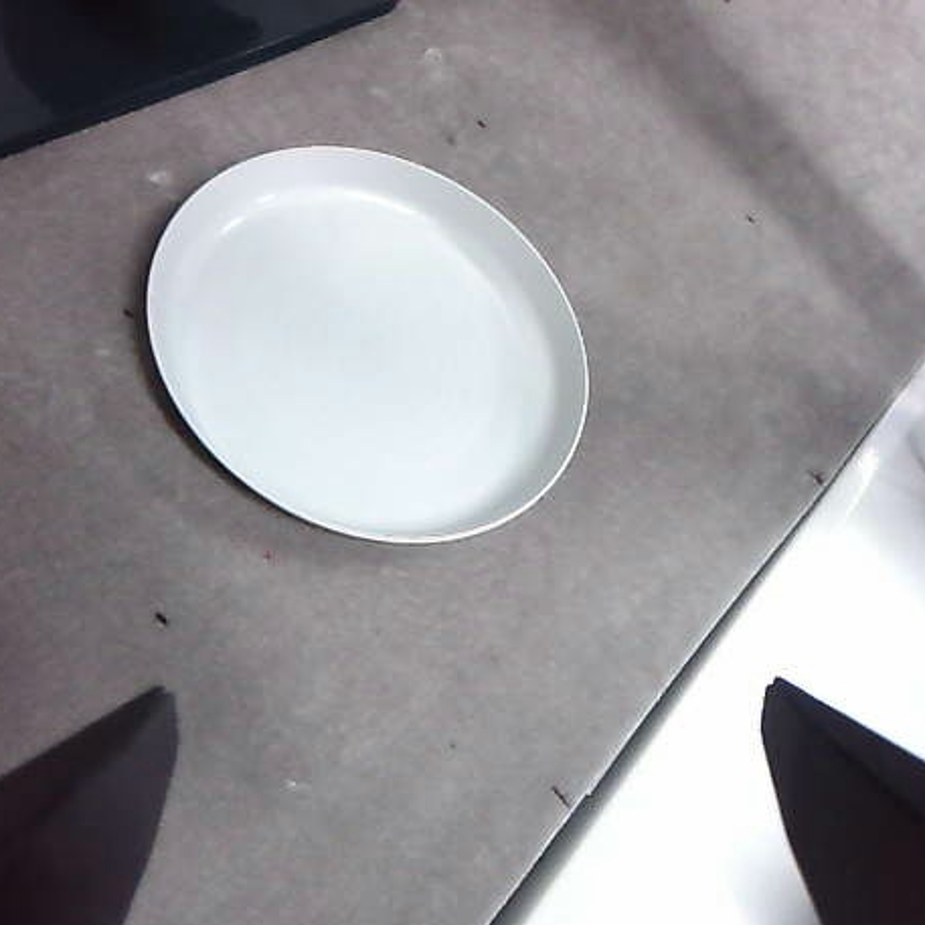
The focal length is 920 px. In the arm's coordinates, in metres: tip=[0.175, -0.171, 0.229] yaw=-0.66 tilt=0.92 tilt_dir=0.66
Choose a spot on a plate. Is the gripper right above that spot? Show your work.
Plate: pixel (369, 345)
Spot straight below the gripper: (268, 889)
Error right in the picture ≈ 0.017 m
Error up in the picture ≈ 0.212 m
Picture right, in the arm's axes = (cos(yaw), sin(yaw)) = (cos(-0.66), sin(-0.66)) = (0.790, -0.613)
Picture up, in the arm's axes = (-sin(yaw), cos(yaw)) = (0.613, 0.790)
Move = error right * picture right + error up * picture up = 0.017 * (0.790, -0.613) + 0.212 * (0.613, 0.790) = (0.143, 0.157) m
Target = tip + move = (0.175, -0.171) + (0.143, 0.157) = (0.318, -0.014) m
Distance to move = sqrt(0.143^2 + 0.157^2) = 0.212 m
Lined up (within 0.02 m)? 0.212 >= 0.02, so no
